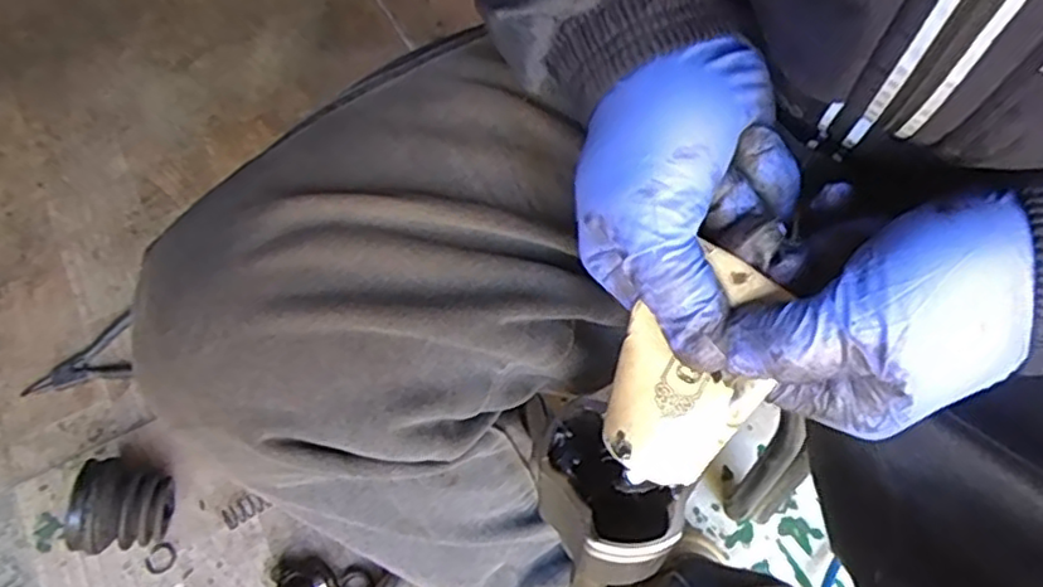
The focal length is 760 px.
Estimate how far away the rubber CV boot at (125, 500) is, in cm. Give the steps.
Edges: (67, 508), (174, 508)
True size ≈ 10.3 cm
Size in the image = 174 - 67 = 107 px
Distance from the camera = focal length × true size / size in the image = 760 × 10.3 / 107 = 73.2 cm
